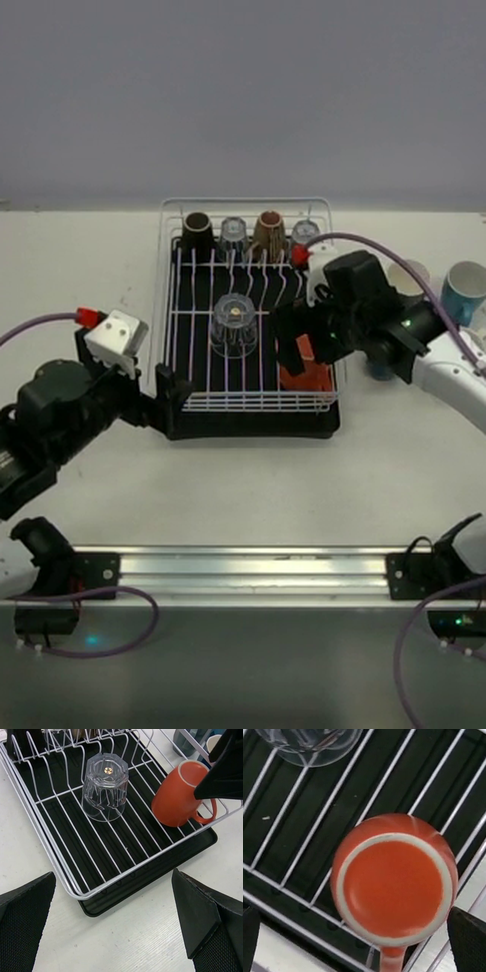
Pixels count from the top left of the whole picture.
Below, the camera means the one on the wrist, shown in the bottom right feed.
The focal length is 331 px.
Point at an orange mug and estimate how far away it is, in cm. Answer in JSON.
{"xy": [393, 881], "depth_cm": 16.5}
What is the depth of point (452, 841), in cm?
27.4
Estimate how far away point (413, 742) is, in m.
0.278
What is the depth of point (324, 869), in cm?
29.3
